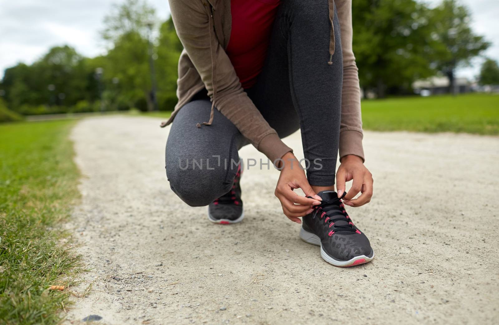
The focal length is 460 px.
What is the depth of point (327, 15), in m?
1.052
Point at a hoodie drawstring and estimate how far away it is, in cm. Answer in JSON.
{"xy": [212, 68], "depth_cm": 111.8}
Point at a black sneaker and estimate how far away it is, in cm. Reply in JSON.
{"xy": [336, 233], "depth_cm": 102.1}
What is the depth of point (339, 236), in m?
1.013
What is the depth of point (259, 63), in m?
1.265
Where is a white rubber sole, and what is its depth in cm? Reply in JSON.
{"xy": [328, 258], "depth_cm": 102.1}
